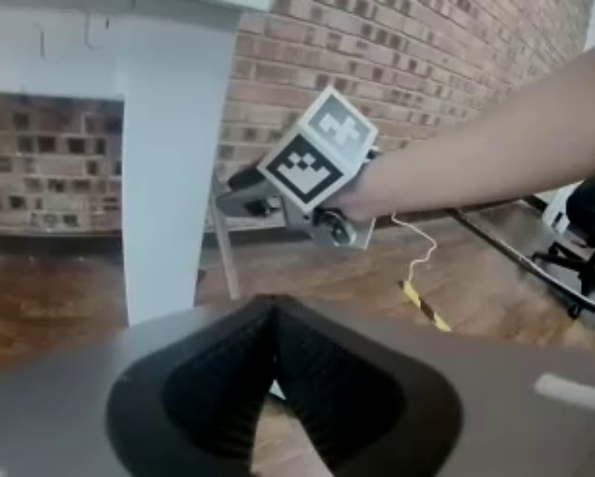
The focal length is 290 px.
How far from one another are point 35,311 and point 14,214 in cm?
28.0

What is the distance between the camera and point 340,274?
1.133 meters

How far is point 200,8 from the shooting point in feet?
0.327

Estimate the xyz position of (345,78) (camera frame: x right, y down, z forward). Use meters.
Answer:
(0.162, -0.491, 0.817)

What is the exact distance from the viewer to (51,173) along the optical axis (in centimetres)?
61.0

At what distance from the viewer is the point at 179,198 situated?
0.165 m

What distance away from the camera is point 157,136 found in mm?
133

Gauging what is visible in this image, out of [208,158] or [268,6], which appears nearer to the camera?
[268,6]

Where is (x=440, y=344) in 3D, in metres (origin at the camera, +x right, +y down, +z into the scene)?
(0.040, 0.031, 0.081)

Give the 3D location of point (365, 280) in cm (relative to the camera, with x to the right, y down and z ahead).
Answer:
(25.7, 16.3, 114.6)

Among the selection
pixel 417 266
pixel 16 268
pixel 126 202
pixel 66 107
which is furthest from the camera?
pixel 417 266

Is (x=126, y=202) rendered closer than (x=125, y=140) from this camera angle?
No

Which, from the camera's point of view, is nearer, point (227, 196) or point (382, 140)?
point (227, 196)

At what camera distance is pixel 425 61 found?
91.4 cm

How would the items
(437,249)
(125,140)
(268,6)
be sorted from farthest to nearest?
(437,249)
(125,140)
(268,6)

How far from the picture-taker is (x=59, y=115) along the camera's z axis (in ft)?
1.729

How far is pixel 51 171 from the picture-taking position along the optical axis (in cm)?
60.7

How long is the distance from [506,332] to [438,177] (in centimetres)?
125.3

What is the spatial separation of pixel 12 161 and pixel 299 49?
84.1 cm

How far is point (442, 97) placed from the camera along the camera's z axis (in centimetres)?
108.3

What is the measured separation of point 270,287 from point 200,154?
86.2 cm

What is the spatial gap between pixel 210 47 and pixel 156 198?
0.298 feet

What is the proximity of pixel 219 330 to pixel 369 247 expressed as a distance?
1268 mm
